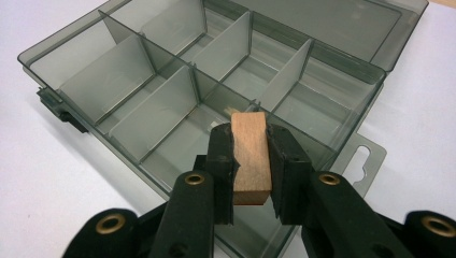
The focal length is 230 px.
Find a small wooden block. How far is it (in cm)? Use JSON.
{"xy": [252, 180], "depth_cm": 7.7}
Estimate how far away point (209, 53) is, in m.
0.153
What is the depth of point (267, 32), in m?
0.171
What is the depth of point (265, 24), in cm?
16.4
